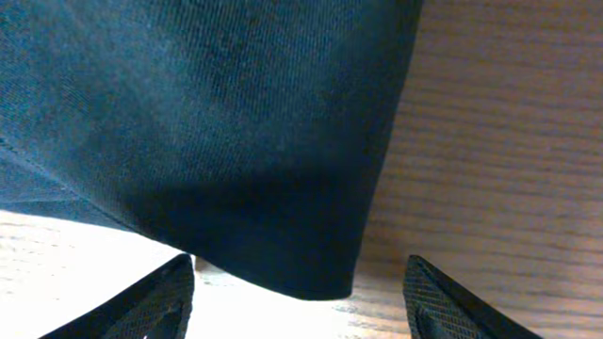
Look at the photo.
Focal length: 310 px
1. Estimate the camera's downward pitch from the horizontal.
79 degrees
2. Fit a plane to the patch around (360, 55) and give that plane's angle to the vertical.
73 degrees
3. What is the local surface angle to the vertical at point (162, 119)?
83 degrees
